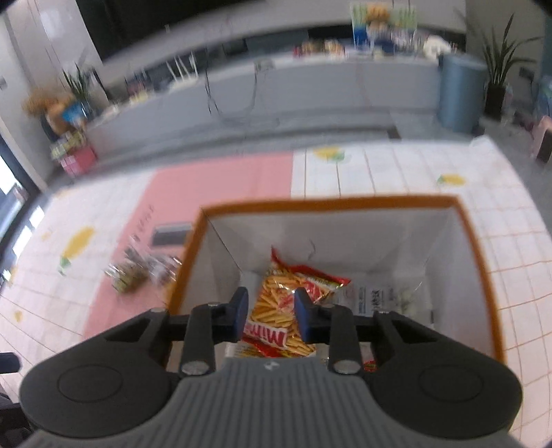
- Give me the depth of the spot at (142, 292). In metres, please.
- The camera is 0.27 m from the spot at (142, 292).
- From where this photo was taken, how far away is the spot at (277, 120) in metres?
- It's 1.33 m away.
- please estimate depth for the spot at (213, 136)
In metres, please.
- Roughly 1.38 m from the viewpoint.
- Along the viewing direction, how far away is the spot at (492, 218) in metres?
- Maybe 0.23 m.
